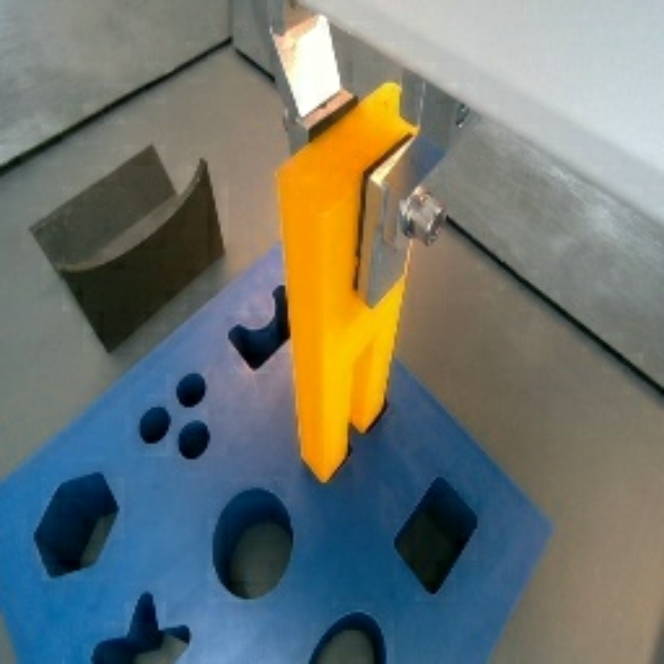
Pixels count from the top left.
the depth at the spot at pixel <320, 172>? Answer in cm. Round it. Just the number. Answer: 12
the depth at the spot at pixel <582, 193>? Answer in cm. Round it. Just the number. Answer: 33
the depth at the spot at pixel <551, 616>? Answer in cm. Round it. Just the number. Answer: 24
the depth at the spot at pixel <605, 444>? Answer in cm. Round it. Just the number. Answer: 29
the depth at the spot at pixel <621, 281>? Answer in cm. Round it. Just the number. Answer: 32
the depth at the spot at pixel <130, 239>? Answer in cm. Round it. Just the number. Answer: 37
